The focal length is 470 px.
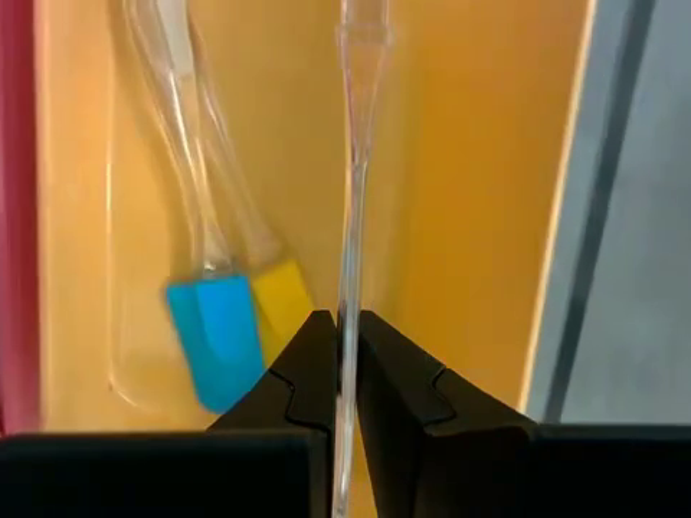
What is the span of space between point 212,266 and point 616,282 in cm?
24.3

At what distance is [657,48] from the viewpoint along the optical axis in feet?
0.86

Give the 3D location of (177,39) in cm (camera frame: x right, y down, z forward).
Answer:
(-5.8, -7.5, 15.5)

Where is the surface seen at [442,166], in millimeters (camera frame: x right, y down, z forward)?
(35, -34, 175)

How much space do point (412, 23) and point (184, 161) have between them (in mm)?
100

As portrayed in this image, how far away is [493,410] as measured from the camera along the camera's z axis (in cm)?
6.4

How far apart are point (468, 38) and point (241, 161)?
0.296 ft

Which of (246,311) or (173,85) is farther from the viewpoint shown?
(246,311)

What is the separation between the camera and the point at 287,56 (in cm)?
17.5

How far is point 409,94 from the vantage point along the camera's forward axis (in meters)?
0.19

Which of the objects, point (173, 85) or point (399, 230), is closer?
point (173, 85)

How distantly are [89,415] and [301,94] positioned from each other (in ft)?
0.48

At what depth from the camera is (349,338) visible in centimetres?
9.4

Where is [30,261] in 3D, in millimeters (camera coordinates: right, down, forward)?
(-110, 1, 154)

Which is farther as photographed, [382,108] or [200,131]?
[382,108]

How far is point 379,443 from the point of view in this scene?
79mm

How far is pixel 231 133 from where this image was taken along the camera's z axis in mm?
172

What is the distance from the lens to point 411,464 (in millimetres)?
63

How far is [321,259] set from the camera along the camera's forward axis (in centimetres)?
19.5

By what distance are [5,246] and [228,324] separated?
0.08 meters

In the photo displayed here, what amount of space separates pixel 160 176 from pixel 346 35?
8.9 cm
